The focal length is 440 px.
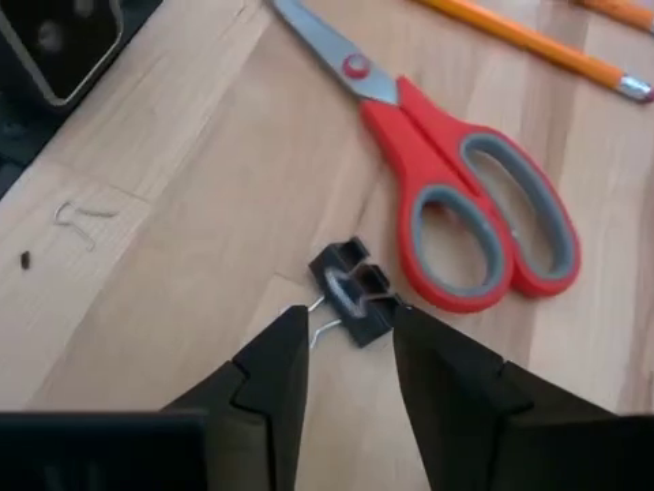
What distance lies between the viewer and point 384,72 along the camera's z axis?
180 millimetres

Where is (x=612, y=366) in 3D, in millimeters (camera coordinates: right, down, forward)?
(101, 43, 160)

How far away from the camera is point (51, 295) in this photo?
0.131m

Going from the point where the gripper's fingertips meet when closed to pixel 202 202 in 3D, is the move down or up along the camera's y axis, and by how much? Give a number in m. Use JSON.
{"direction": "up", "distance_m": 0.033}

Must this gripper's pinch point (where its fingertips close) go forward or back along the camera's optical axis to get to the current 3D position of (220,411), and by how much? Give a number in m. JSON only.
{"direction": "back", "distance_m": 0.051}

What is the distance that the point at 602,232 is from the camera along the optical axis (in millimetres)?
181

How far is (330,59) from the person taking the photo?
0.585ft

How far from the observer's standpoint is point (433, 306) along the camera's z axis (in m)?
0.154

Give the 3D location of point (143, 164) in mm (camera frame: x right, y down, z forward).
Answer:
(-64, -28, 152)

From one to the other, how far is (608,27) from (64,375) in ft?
0.933

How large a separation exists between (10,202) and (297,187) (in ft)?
0.313

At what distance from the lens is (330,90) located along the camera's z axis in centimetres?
17.9

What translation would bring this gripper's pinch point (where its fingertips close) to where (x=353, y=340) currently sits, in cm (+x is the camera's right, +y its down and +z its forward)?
(0.3, 1.2, 3.5)

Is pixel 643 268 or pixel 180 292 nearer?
pixel 180 292

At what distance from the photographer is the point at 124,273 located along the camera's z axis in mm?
138

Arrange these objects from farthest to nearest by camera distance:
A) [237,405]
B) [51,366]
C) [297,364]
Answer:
[51,366], [297,364], [237,405]

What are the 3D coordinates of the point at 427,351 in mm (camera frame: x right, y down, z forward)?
(18, 19, 81)

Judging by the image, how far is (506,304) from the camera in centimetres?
16.1

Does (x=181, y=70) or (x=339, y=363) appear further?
(x=181, y=70)

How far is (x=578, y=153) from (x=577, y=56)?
50 millimetres

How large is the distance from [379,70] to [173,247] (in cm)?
10.8

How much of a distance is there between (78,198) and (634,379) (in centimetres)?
20.3

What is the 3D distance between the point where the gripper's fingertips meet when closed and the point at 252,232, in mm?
57

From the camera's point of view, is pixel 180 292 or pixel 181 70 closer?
pixel 180 292

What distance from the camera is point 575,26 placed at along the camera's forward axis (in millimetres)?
224

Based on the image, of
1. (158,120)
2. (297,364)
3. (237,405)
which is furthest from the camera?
(158,120)

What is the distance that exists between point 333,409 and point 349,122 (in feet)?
0.351
